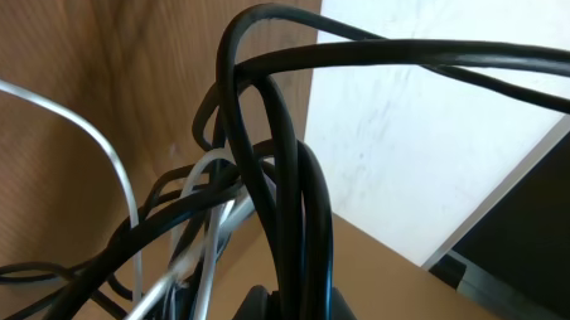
Question: What's nearer the camera in this picture, pixel (527, 237) or pixel (101, 124)?
Answer: Pixel (101, 124).

Question: Camera-to-pixel (442, 301) range?
Answer: 92.0 cm.

Question: If I'm looking through this camera, how far away is pixel (30, 262)?
Answer: 38.3 cm.

Question: Give me the depth of pixel (88, 106).
Answer: 34.4 cm.

